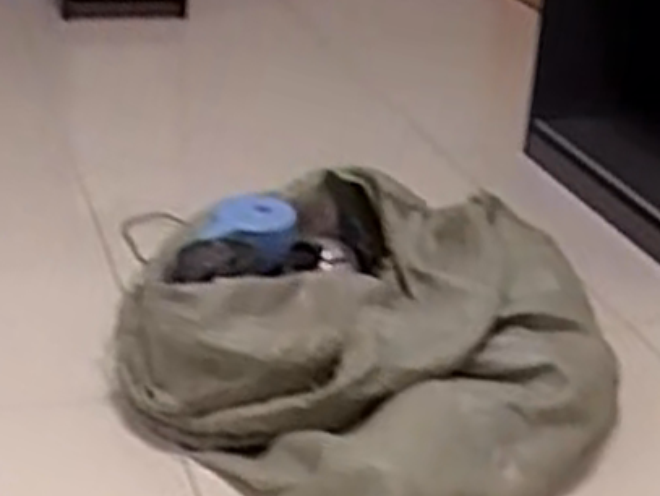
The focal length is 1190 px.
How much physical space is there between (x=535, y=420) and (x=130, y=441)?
1.690 feet

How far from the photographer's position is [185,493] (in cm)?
146.0

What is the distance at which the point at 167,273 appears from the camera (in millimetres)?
1574

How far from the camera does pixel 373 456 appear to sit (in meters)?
1.305

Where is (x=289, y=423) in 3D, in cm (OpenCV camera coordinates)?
(-4.9, 21.3, 144.5)

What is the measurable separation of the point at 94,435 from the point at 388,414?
15.69 inches

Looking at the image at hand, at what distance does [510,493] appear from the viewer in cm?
138.2

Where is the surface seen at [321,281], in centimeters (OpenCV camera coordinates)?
(-1.0, 4.2, 151.8)

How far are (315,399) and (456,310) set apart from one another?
0.219 metres

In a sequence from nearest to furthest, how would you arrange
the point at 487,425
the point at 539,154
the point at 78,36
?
the point at 487,425
the point at 539,154
the point at 78,36

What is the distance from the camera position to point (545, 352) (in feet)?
4.966

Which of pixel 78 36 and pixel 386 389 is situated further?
pixel 78 36

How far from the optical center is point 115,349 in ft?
5.125

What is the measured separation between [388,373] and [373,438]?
89 mm

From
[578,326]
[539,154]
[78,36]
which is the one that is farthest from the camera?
[78,36]

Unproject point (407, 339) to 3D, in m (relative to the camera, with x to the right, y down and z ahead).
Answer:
(0.097, 0.114, 1.478)

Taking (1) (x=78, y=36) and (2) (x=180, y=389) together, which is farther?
(1) (x=78, y=36)

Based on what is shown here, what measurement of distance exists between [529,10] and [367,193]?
1277mm

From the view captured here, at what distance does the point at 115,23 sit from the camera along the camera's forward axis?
8.509 feet

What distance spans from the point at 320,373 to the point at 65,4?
1572 mm

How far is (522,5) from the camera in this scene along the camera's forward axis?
2889mm

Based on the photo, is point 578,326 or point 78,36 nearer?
point 578,326

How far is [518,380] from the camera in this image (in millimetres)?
1460
